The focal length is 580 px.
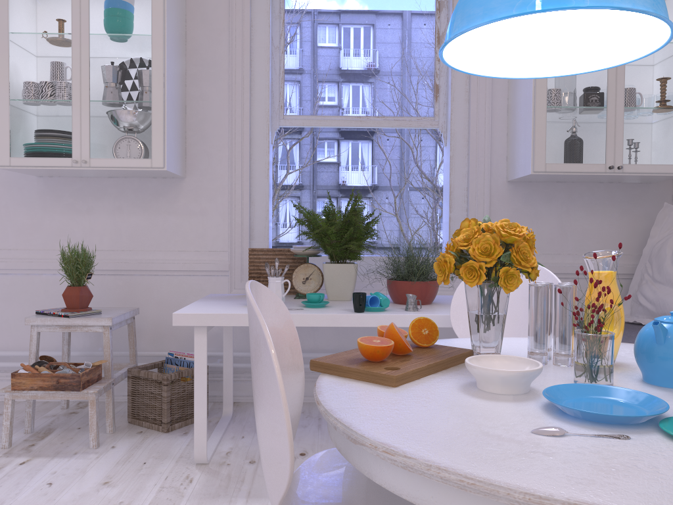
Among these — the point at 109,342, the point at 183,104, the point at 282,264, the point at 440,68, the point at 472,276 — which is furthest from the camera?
the point at 440,68

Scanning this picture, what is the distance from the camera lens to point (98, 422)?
2.52m

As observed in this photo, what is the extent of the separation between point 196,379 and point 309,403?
1045 millimetres

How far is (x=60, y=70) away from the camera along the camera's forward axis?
9.26 ft

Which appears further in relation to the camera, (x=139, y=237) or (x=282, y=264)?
(x=139, y=237)

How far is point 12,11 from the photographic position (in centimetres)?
281

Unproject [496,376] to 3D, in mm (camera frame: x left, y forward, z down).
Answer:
(-296, 1077, 229)

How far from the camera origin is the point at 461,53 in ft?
5.57

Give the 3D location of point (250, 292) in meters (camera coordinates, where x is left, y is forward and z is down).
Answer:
(0.14, 0.96, 0.07)

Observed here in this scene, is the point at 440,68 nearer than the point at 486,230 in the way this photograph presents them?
No

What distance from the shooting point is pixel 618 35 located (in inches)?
63.9

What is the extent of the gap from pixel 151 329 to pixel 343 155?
3817mm

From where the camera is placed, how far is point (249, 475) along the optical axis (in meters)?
2.24

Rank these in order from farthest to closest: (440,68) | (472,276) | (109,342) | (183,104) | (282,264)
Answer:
(440,68) → (183,104) → (282,264) → (109,342) → (472,276)

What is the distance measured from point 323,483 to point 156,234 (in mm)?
2368

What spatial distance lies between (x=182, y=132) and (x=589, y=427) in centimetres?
272

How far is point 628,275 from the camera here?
329 centimetres

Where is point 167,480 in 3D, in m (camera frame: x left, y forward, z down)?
(0.64, 2.19, 0.86)

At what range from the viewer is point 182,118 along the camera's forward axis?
3.16 m

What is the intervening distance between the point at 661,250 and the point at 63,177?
10.6 feet

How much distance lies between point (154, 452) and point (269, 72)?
206 centimetres

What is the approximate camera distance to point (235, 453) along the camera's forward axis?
2.46m
